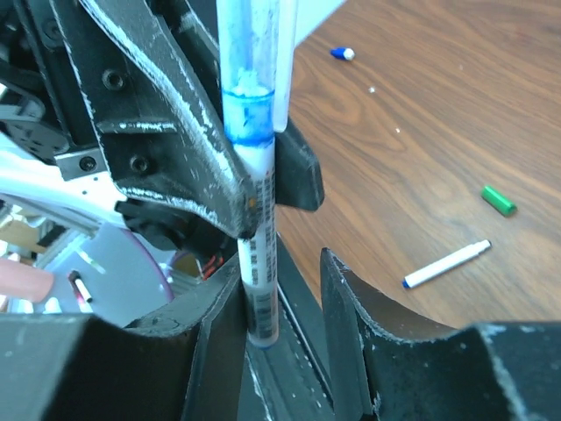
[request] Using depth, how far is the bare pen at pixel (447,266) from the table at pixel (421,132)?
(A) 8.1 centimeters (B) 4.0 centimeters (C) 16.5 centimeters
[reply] (C) 16.5 centimeters
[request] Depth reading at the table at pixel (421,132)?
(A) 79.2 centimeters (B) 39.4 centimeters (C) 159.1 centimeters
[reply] (B) 39.4 centimeters
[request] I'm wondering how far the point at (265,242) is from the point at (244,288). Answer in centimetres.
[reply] 2.5 centimeters
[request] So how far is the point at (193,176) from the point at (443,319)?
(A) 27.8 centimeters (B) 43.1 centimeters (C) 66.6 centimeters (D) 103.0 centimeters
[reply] (A) 27.8 centimeters
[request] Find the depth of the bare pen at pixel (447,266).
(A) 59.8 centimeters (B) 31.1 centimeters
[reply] (B) 31.1 centimeters
